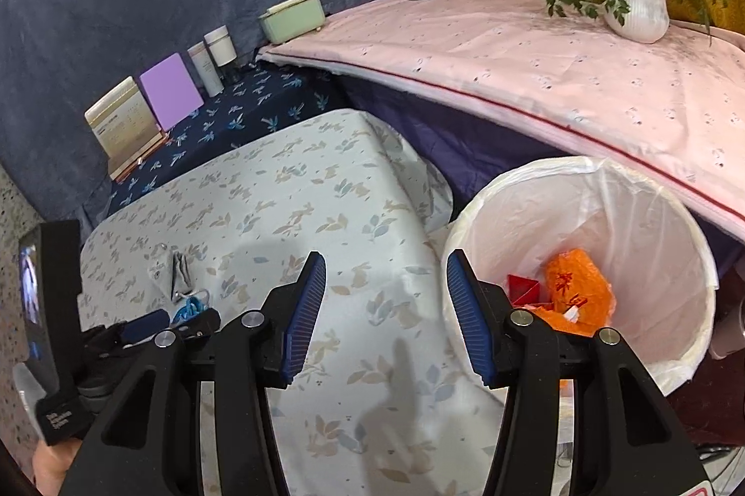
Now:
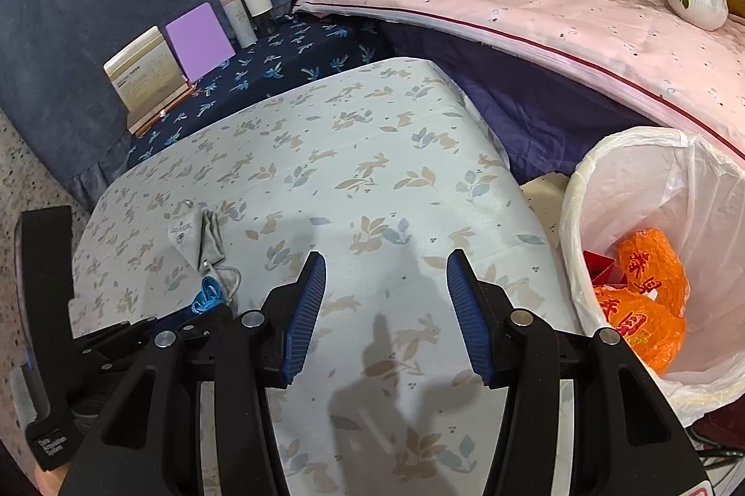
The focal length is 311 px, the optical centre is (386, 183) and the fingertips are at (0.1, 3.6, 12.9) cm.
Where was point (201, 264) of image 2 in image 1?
[173, 295]
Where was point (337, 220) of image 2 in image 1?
[272, 259]
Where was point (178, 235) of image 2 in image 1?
[155, 272]
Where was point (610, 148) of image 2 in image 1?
[504, 185]
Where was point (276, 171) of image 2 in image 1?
[230, 220]
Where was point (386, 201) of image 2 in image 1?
[309, 243]
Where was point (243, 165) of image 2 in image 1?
[206, 214]
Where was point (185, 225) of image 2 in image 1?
[160, 264]
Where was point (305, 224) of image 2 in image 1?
[250, 262]
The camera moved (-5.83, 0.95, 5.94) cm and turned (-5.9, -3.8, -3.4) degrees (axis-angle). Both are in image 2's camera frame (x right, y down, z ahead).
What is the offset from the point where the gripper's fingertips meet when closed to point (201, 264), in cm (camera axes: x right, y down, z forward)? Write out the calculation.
In image 1: (173, 295)
Lens distortion: too large to triangulate
Estimated depth ≈ 23.3 cm
Right of the camera ≈ -16.4 cm
Down from the camera ≈ 7.1 cm
Offset = (right, down, depth) − fingertips = (-16.4, 7.1, 23.3) − (0.1, 3.6, 12.9) = (-16.5, 3.5, 10.4) cm
Between the fingers? no
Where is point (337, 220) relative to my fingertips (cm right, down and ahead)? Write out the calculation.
In image 1: (272, 259)
Lens distortion: too large to triangulate
Estimated depth ≈ 24.1 cm
Right of the camera = (x − centre x) × depth ÷ focal length = (337 − 386) × 24.1 ÷ 311 = -3.8 cm
Down from the camera = (y − centre y) × depth ÷ focal length = (220 − 183) × 24.1 ÷ 311 = 2.9 cm
Offset = (right, down, depth) − fingertips = (-3.8, 2.9, 24.1) − (0.1, 3.6, 12.9) = (-3.9, -0.7, 11.2) cm
Between the fingers? no
